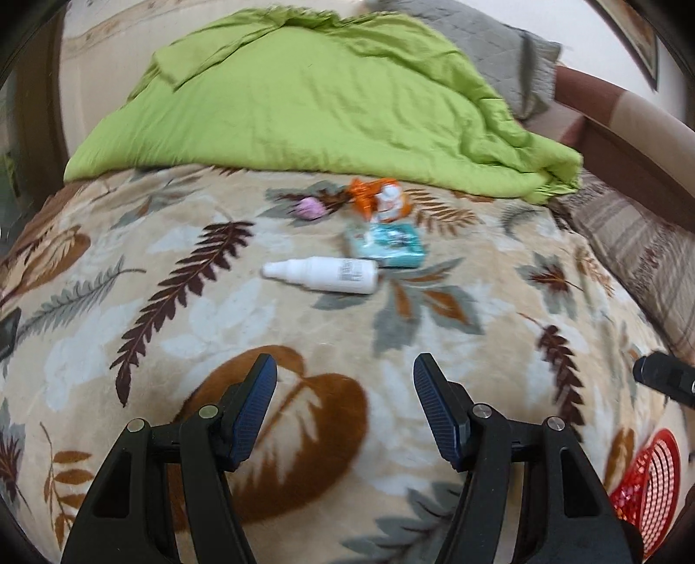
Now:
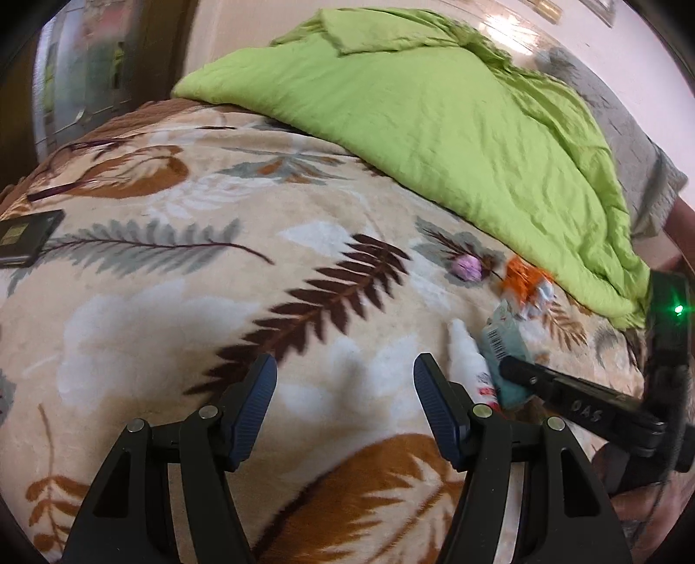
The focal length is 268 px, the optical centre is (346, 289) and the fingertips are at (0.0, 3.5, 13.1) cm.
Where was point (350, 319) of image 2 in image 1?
[204, 284]
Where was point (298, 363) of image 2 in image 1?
[169, 324]
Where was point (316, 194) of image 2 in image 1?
[169, 212]
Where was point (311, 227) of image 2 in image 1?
[169, 236]
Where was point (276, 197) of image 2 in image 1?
[142, 227]
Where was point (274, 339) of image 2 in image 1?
[153, 316]
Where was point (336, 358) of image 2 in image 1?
[195, 312]
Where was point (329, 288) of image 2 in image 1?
[187, 271]
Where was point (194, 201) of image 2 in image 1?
[98, 256]
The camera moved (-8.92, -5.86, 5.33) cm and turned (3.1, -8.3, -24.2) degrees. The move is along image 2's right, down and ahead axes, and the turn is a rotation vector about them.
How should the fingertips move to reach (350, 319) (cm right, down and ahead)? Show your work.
Same point in image 1: (204, 284)
Lens distortion: too large to triangulate
Depth by eye ≈ 18.2 cm
Right of the camera = (x − centre x) × depth ÷ focal length = (350 − 346) × 18.2 ÷ 268 = 0.3 cm
Down from the camera = (y − centre y) × depth ÷ focal length = (319 − 289) × 18.2 ÷ 268 = 2.0 cm
Offset = (right, down, depth) − fingertips = (0.3, 2.0, 18.2) − (0.0, 3.5, 13.1) = (0.3, -1.5, 5.1) cm
Is that point where the fingertips would close? no
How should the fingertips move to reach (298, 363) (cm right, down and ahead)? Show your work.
Same point in image 1: (169, 324)
Lens distortion: too large to triangulate
Depth by eye ≈ 14.7 cm
Right of the camera ≈ -2.7 cm
Down from the camera ≈ 4.2 cm
Offset = (right, down, depth) − fingertips = (-2.7, 4.2, 14.7) − (0.0, 3.5, 13.1) = (-2.7, 0.7, 1.6) cm
Is that point where the fingertips would close? maybe
